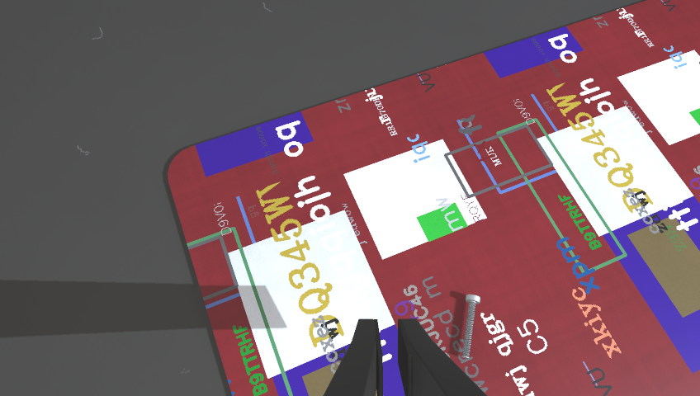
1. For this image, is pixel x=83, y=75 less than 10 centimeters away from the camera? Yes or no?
no
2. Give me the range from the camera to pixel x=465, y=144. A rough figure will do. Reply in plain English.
I'd estimate 22 centimeters.
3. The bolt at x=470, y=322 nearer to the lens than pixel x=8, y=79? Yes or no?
yes
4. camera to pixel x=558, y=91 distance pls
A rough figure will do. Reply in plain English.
It's 24 centimeters away.
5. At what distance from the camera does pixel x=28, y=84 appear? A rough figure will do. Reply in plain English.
23 centimeters from the camera.
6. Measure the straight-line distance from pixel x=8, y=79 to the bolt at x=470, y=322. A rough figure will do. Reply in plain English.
Best guess: 24 centimeters.
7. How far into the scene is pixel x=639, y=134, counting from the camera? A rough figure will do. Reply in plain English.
The depth is 23 centimeters.
